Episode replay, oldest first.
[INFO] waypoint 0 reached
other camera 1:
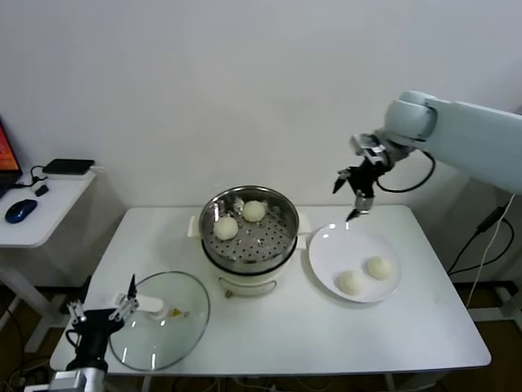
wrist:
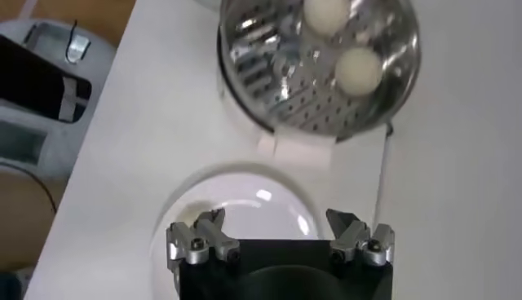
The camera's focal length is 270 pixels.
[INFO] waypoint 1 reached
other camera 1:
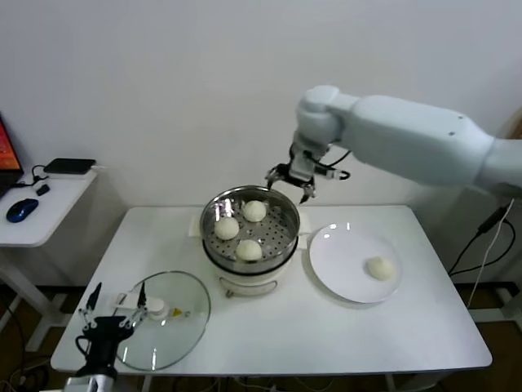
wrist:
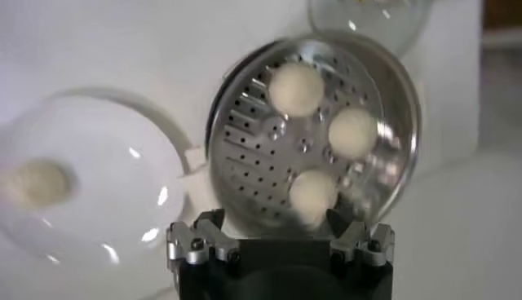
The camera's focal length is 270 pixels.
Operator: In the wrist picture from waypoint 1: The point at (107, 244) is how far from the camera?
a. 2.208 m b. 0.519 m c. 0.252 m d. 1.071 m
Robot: b
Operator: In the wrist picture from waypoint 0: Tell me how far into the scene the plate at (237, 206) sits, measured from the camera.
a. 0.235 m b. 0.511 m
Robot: b
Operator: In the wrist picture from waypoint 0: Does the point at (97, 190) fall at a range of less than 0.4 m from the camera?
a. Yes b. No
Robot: b
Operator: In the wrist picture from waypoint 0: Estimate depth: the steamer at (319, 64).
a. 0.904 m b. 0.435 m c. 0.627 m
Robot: b
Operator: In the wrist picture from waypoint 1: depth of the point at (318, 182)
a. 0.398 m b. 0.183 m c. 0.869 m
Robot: a
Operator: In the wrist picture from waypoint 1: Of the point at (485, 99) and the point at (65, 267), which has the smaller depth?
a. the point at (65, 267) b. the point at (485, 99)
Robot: a
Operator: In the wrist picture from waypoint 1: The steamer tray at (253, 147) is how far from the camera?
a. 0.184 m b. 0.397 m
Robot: b
